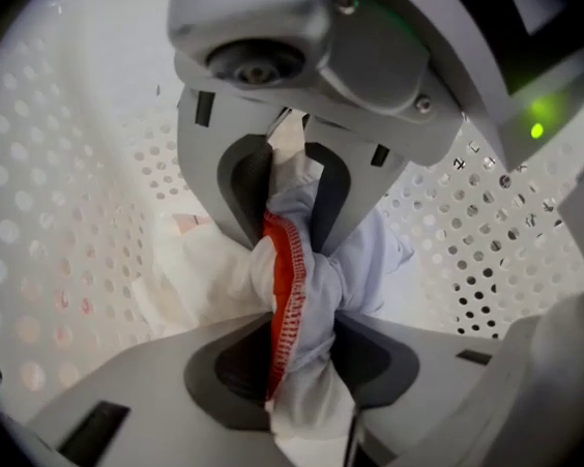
how about the spot at pixel 309,323, is it farther than 11 cm from the camera
(Y/N)
N.
What's the depth of the spot at pixel 197,188 in this frame in cm? Roughly is fine.
7 cm.
What's the range from the camera to the spot at pixel 252,217 in cm? Roughly is fine.
9 cm.
Camera distance of the spot at pixel 256,261 in cm? Roughly is fine.
10 cm.
Along the viewing direction, how far away is the spot at pixel 285,311 in cm? Roughly is fine.
7 cm.
Where along the depth axis is the spot at pixel 333,235, counting from the camera in cm? Roughly is fine.
9 cm.
Estimate how far from the lens the spot at pixel 288,348 is. Measure in cm. Roughly is fine.
7 cm.
